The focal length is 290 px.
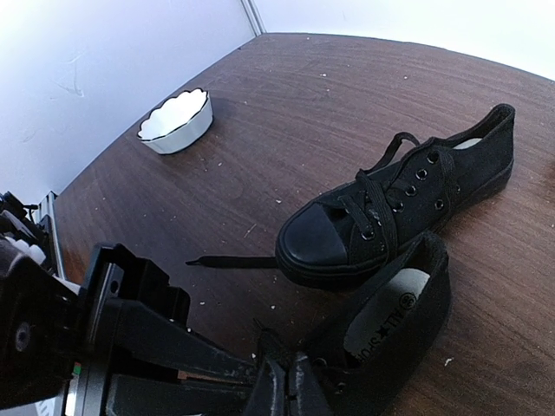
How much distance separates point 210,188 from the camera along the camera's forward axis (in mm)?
368

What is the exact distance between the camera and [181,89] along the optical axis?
65.2 cm

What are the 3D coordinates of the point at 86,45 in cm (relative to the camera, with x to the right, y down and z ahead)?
(-44.7, -36.7, 49.9)

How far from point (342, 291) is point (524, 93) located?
381 mm

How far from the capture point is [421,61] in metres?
0.412

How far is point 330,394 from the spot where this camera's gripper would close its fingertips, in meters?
0.067

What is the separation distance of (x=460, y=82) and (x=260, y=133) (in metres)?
0.308

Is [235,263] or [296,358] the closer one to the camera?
[296,358]

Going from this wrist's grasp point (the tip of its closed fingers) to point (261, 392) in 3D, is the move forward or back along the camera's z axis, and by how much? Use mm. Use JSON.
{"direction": "back", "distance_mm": 26}

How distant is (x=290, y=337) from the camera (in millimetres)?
221

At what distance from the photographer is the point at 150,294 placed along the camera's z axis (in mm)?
136

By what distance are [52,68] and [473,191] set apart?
78.1 centimetres

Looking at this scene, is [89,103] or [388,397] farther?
[89,103]

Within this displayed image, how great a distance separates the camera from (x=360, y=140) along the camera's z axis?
0.335 meters

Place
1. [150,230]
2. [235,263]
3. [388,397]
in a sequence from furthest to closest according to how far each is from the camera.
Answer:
[150,230] > [235,263] > [388,397]

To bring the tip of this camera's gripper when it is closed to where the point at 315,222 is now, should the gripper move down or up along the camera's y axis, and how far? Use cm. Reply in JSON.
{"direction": "up", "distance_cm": 4.2}

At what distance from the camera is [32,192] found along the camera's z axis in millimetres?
545

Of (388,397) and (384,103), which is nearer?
(388,397)

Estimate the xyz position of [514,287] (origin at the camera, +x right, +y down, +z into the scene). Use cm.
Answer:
(18.7, 6.5, 17.9)

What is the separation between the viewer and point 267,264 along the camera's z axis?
27.0 cm

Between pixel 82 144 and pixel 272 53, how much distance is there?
0.505 meters

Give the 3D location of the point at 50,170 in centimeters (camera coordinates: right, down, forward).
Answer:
(-56.3, -8.7, 56.0)

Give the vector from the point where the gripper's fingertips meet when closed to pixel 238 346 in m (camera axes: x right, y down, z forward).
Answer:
(-0.038, 0.064, 0.136)

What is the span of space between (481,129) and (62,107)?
0.772m

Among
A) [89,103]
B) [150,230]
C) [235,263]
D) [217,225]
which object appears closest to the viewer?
[235,263]

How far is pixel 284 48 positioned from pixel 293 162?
397mm

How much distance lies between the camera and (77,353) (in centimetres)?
8.9
